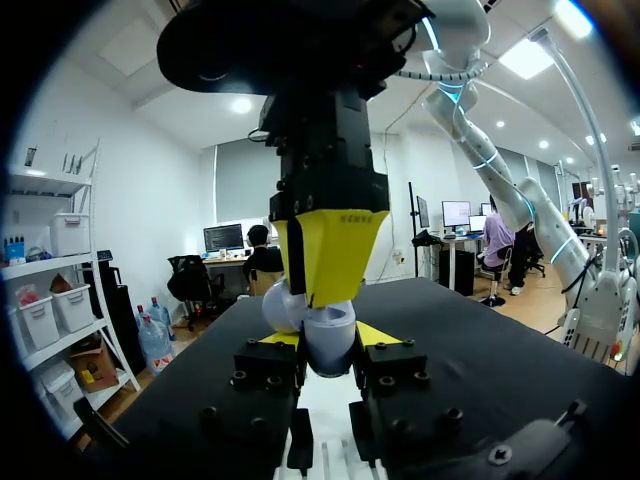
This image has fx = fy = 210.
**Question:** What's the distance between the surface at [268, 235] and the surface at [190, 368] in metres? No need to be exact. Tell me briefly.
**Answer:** approx 1.6 meters

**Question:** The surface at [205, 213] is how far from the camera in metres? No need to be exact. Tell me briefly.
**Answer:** Somewhere near 2.8 meters.

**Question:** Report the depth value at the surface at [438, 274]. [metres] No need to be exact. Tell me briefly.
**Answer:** Maybe 2.6 meters.

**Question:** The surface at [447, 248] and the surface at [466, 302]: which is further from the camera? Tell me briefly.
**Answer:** The more distant is the surface at [447, 248].

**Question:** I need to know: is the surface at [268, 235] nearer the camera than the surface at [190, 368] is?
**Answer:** No

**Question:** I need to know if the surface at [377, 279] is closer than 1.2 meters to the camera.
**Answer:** No

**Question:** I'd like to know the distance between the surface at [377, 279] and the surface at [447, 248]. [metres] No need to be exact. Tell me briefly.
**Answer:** It's about 1.1 meters.

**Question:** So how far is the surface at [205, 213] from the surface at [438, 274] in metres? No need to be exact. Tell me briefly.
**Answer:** Approximately 3.5 meters.

